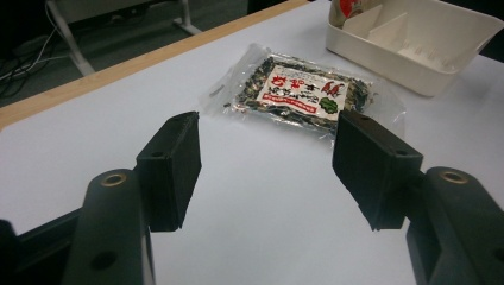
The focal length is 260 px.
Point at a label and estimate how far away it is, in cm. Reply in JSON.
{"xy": [310, 93], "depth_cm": 37.6}
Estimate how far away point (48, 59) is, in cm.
158.3
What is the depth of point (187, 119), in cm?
9.7
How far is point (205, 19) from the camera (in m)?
2.05
